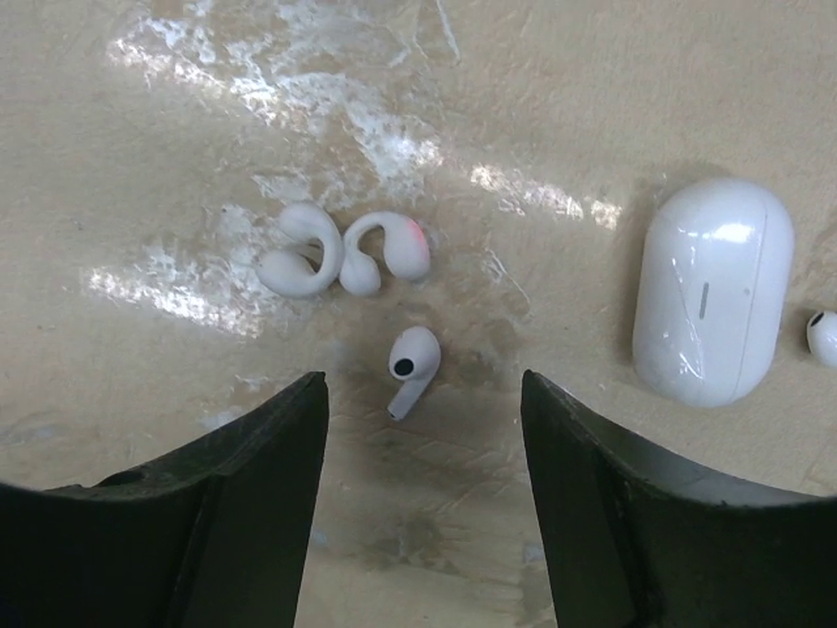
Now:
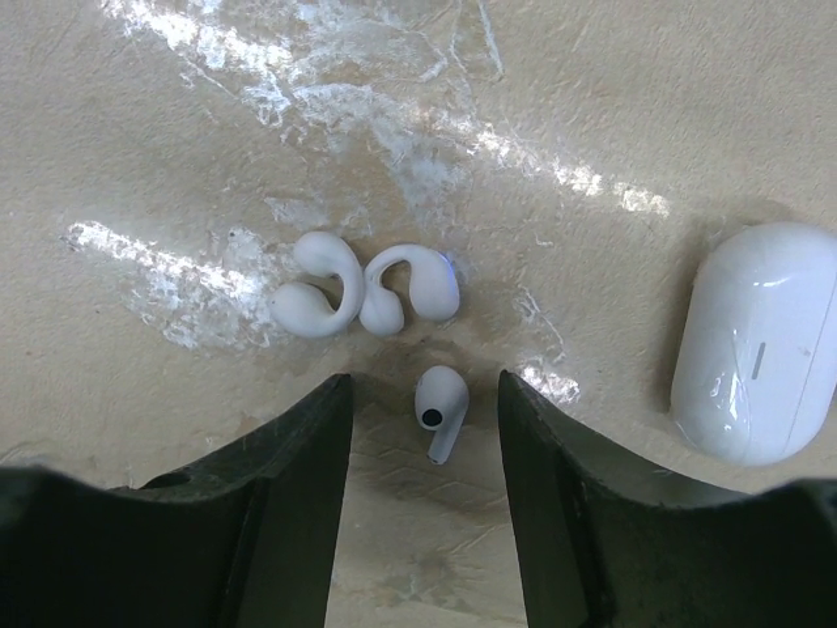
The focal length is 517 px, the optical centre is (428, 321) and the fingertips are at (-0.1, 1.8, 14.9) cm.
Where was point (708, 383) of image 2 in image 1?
[661, 326]
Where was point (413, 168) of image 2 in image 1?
[385, 144]
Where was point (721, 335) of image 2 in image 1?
[670, 284]
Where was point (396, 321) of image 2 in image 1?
[374, 282]
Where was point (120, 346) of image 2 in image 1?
[123, 317]
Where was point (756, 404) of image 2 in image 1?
[706, 342]
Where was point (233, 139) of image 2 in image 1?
[224, 124]
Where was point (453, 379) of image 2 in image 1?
[428, 338]
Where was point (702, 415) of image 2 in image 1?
[658, 357]
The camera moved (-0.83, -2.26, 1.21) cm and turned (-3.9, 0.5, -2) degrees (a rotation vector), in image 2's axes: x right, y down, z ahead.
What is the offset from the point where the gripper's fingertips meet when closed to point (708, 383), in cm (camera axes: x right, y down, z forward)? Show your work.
In image 1: (661, 326)
Lens distortion: small
Corrected for the turn = (661, 326) rotated by (3.9, -0.5, 2) degrees = (656, 299)
Shift in y = 299 - 383 = -84 px
Pixels from centre = 299 - 321 = -22 px
Depth = (focal length · move down - pixels from centre · move ahead) / shift = (517 · (-2.26) - (-22) · 1.21) / (-84) = (-1168.42 - (-26.62)) / (-84) = -1141.8 / (-84) = 13.6 cm
Right of the camera = (x - centre x) · depth / focal length = (708 - 428) · 13.6 / 517 = 7.4 cm
Down from the camera = (y - centre y) · depth / focal length = (383 - 321) · 13.6 / 517 = 1.6 cm
Offset = (right, down, depth) - fingertips = (7.4, 1.6, 13.6) - (-0.1, 1.8, 14.9) = (7.5, -0.2, -1.3) cm
Would the fingertips close on that exact spot? no
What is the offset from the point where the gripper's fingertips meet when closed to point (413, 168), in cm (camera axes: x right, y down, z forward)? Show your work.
In image 1: (385, 144)
Lens distortion: small
Corrected for the turn = (385, 144) rotated by (3.9, -0.5, 2) degrees = (386, 102)
Shift in y = 102 - 168 = -66 px
Pixels from centre = 102 - 321 = -219 px
Depth = (focal length · move down - pixels from centre · move ahead) / shift = (517 · (-2.26) - (-219) · 1.21) / (-66) = (-1168.42 - (-264.99)) / (-66) = -903.43 / (-66) = 13.7 cm
Right of the camera = (x - centre x) · depth / focal length = (413 - 428) · 13.7 / 517 = -0.4 cm
Down from the camera = (y - centre y) · depth / focal length = (168 - 321) · 13.7 / 517 = -4.1 cm
Offset = (right, down, depth) - fingertips = (-0.4, -4.1, 13.7) - (-0.1, 1.8, 14.9) = (-0.3, -5.9, -1.2) cm
Would the fingertips close on that exact spot? no
